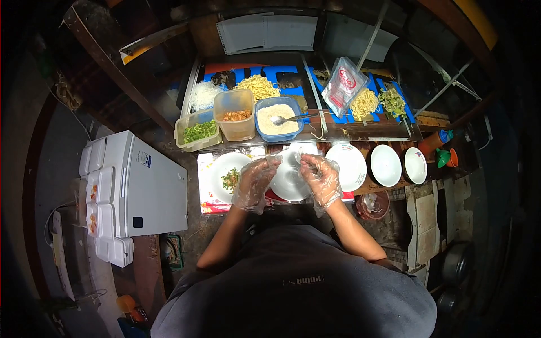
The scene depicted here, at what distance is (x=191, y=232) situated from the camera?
4.429ft

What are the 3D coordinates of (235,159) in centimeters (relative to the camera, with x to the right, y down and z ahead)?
(-9.9, -2.5, 56.9)

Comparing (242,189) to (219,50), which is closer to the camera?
(242,189)

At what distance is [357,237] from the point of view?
0.34 m

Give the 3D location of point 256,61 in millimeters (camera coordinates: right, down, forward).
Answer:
(-39, -440, 629)

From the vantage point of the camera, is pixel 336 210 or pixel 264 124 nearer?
pixel 336 210

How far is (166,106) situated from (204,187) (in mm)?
289

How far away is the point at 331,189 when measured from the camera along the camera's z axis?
1.153 feet

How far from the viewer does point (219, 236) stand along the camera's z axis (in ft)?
1.20

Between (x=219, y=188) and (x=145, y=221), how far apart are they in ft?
2.07

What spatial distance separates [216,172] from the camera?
560 mm

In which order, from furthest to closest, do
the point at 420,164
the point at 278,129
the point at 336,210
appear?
the point at 420,164
the point at 278,129
the point at 336,210

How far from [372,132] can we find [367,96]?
0.12 meters

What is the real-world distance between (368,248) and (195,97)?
63.9 centimetres

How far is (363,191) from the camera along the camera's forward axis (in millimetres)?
575

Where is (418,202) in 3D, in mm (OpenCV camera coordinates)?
(1027, 241, 810)

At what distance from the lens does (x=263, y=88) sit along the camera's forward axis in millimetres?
467

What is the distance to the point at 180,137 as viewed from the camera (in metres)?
0.44

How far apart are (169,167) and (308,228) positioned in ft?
3.73

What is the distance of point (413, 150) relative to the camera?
55.1 cm

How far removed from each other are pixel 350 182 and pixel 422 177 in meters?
0.40

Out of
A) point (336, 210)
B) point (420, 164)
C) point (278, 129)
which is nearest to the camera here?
point (336, 210)

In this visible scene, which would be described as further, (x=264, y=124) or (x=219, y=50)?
(x=219, y=50)
